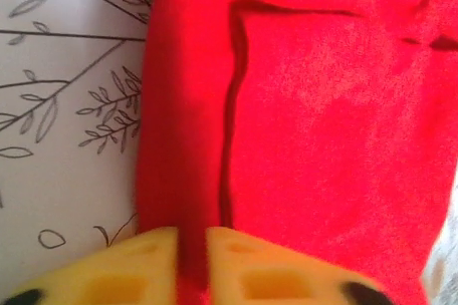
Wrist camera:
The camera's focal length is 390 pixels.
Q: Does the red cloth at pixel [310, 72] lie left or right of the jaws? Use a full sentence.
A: Compared with the jaws, the red cloth at pixel [310, 72] is off to the right.
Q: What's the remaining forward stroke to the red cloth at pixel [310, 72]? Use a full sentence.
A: Ignoring sideways offset, the red cloth at pixel [310, 72] is ahead of the fingertips along the gripper's axis by 1.9 in.
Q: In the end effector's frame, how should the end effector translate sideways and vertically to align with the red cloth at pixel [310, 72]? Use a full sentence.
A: The alignment correction needed for the red cloth at pixel [310, 72] in the gripper's own frame is 1.5 in to the right and 1.0 in up.
